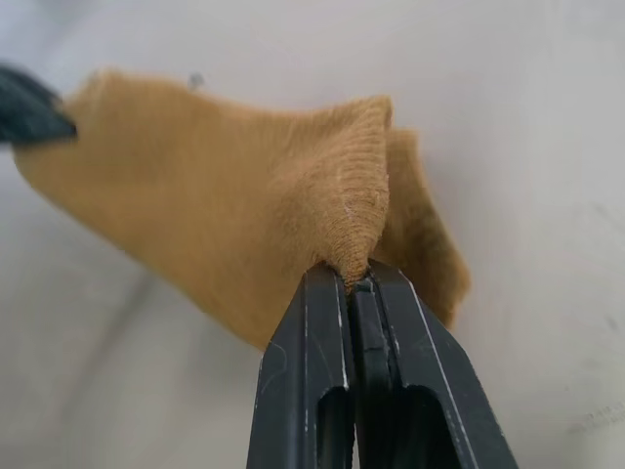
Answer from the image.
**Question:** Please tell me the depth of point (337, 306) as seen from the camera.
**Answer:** 69 mm.

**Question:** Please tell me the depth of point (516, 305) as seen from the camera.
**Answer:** 113 mm.

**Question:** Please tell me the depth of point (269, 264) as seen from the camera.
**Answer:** 110 mm.

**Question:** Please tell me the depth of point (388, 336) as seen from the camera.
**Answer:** 63 mm.

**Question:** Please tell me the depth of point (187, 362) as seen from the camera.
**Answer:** 127 mm.

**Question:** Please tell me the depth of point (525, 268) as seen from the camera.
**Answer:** 118 mm.

